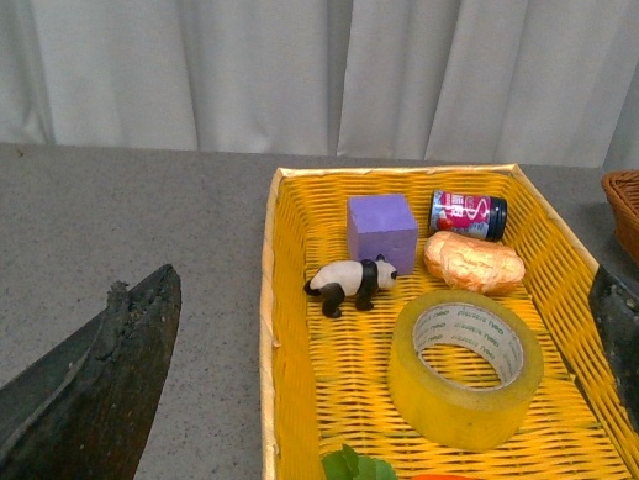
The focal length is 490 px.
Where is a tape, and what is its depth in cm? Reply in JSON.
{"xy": [457, 415], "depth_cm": 33.3}
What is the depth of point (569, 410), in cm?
38.3
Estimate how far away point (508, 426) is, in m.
0.34
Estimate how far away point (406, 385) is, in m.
0.35
